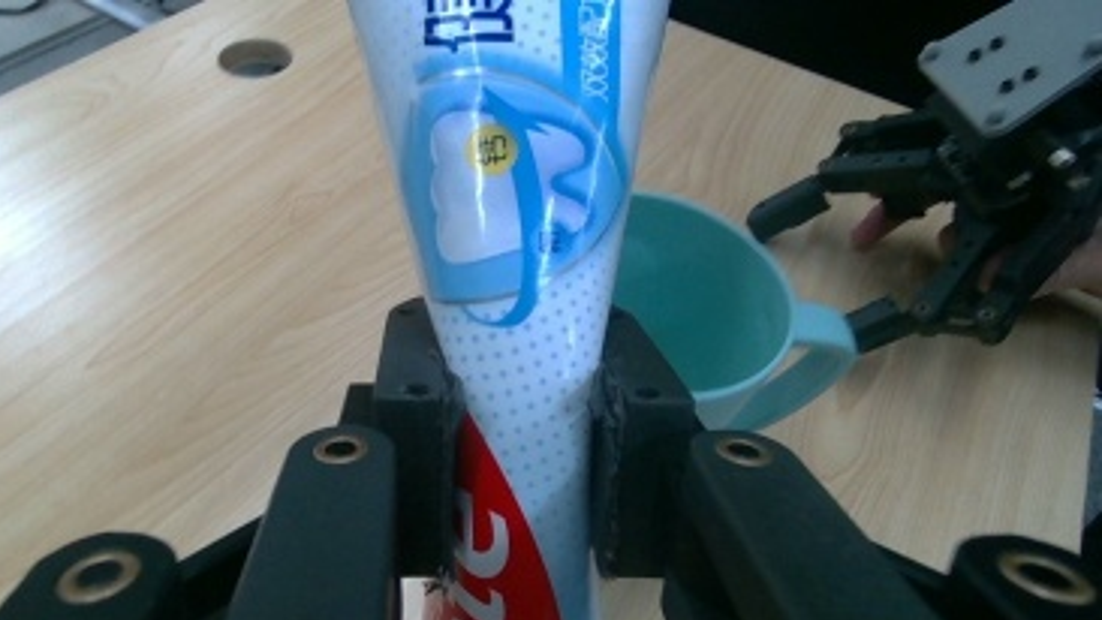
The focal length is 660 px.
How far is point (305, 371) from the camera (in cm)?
29.3
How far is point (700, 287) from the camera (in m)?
0.233
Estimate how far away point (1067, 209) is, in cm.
25.8
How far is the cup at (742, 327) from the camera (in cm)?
23.4
